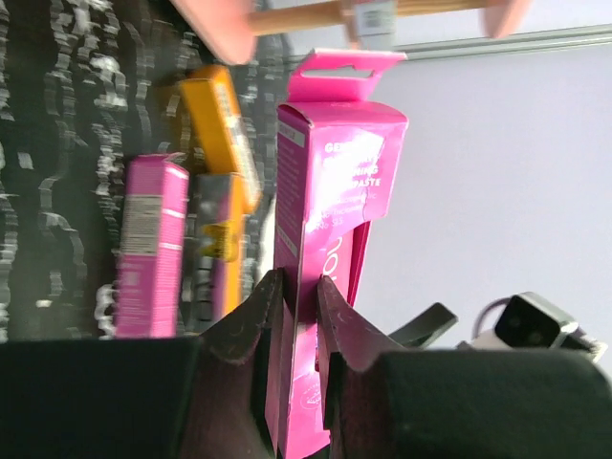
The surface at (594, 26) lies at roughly 30 in from the camera.
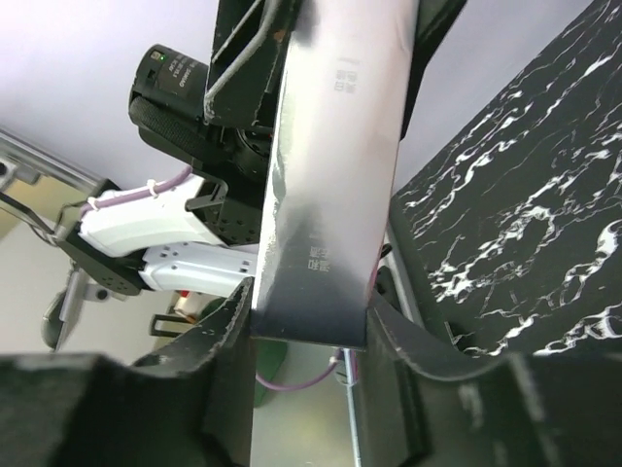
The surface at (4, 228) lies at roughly 70 in from the camera.
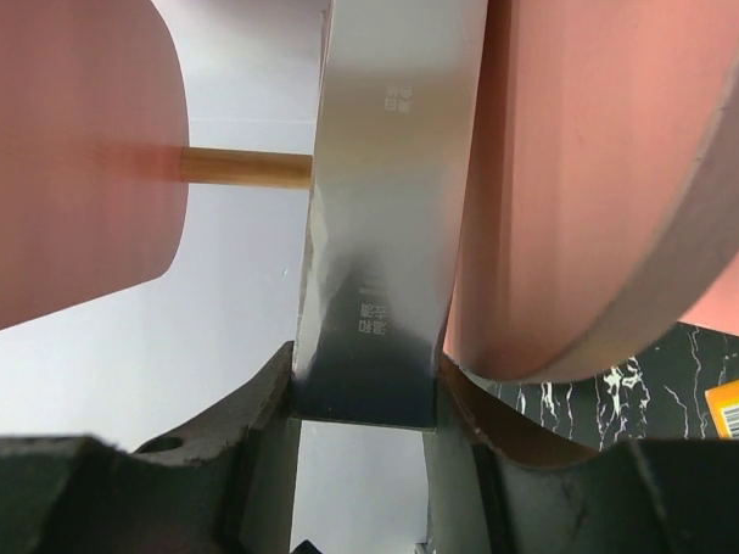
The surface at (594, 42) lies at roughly 3 in from the camera.
